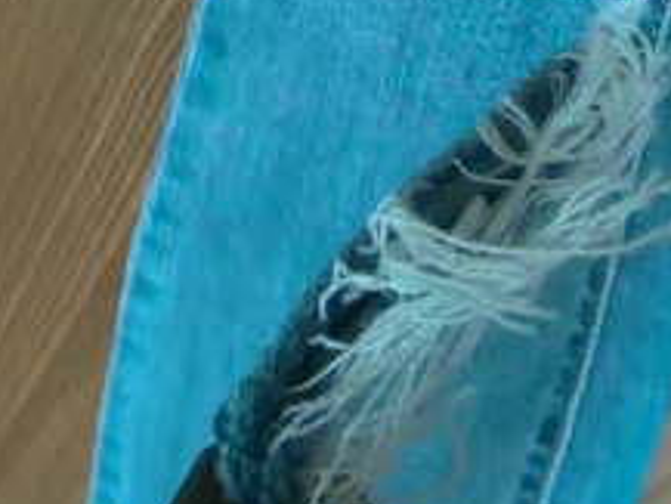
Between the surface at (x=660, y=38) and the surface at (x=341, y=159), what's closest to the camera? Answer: the surface at (x=660, y=38)
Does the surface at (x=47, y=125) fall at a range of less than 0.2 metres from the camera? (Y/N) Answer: N
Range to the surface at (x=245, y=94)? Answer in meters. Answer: 0.266 metres
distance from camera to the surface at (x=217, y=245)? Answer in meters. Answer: 0.294 metres
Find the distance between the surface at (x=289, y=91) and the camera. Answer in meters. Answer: 0.259 metres
